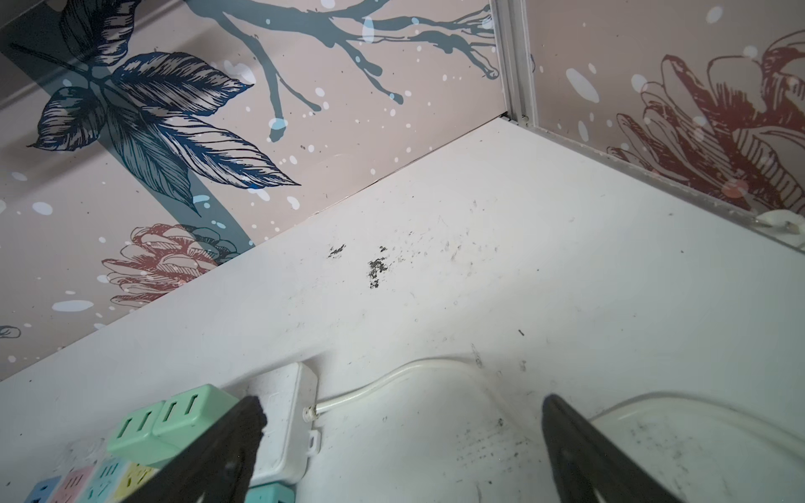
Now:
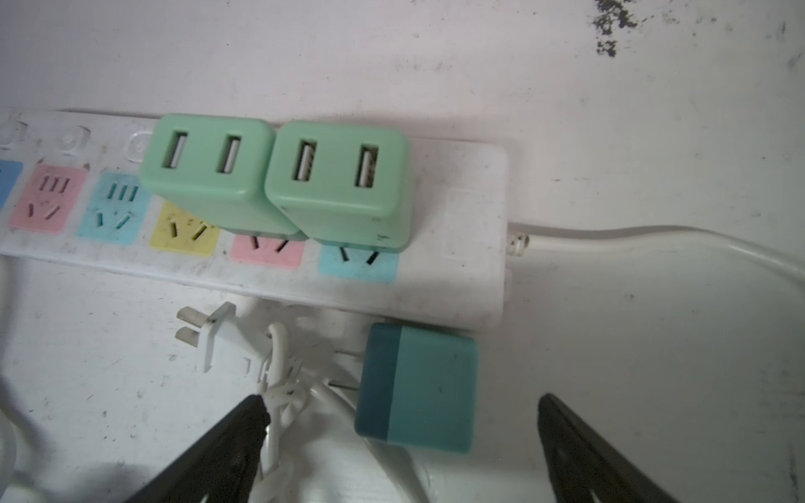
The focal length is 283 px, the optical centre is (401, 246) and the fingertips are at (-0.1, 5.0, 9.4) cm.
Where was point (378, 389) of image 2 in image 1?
out of view
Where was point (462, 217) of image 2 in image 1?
[272, 408]
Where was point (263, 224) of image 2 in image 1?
[162, 452]
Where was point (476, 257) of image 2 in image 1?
[276, 428]
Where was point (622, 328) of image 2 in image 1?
[381, 441]
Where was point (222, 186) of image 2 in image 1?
[138, 436]
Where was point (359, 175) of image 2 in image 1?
[189, 408]
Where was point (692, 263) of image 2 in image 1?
[415, 382]
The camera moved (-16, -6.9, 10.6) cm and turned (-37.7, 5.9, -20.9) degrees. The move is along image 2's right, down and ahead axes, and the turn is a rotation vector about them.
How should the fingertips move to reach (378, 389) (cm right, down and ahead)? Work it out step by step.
Match in image 1: out of view, so can't triangulate
Estimated depth: about 11.1 cm
Right of the camera: about -0.9 cm
Down from the camera: about 5.2 cm
Offset = (right, down, depth) - fingertips = (-0.9, 5.2, 11.1) - (-0.1, 5.0, 9.4) = (-0.8, 0.2, 1.7) cm
Between the fingers? maybe
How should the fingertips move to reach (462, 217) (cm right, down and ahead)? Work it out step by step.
Match in image 1: (272, 408)
Lens distortion: small
Without the rotation = (272, 408) rotated by (37.7, -5.9, 20.9) degrees = (232, 154)
Disparity in x = 232 - 462 = -230 px
Pixels from centre = 232 - 401 = -169 px
Depth = (focal length * move right - pixels from centre * move ahead) / disparity = (283 * (-16) - (-169) * 10.6) / (-230) = (-4528 - (-1791.4)) / (-230) = -2736.6 / (-230) = 11.9 cm
Right of the camera = (x - centre x) * depth / focal length = (462 - 401) * 11.9 / 283 = 2.6 cm
Down from the camera = (y - centre y) * depth / focal length = (217 - 246) * 11.9 / 283 = -1.2 cm
Offset = (right, down, depth) - fingertips = (2.6, -1.2, 11.9) - (-0.1, 5.0, 9.4) = (2.7, -6.2, 2.5) cm
Between the fingers? no
